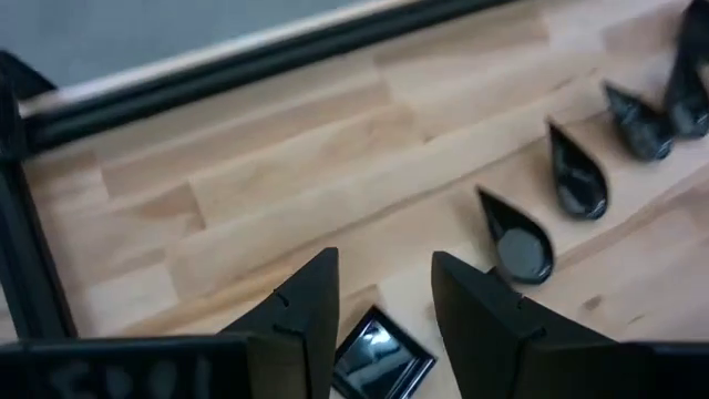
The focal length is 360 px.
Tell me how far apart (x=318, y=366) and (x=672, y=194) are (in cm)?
39.6

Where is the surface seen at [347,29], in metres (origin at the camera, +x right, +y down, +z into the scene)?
(-0.009, -0.144, 0.297)

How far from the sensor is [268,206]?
0.904 ft

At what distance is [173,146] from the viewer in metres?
0.273

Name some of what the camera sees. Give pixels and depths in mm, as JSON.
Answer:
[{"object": "glossy black square mini plate", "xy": [378, 355], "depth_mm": 256}]

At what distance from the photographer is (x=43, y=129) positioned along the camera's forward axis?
0.254m

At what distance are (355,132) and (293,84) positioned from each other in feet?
0.211

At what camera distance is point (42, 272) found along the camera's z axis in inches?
9.45

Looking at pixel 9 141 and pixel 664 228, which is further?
pixel 664 228

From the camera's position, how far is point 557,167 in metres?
0.300

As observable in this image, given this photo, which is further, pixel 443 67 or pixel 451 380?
pixel 443 67

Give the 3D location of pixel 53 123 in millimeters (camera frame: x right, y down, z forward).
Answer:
(-219, -57, 256)

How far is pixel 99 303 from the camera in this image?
0.816 ft

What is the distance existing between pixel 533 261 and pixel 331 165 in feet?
0.589

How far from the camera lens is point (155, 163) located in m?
0.269

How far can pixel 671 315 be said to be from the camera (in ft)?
1.009

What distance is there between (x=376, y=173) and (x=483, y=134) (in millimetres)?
103

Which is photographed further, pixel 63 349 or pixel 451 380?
pixel 451 380
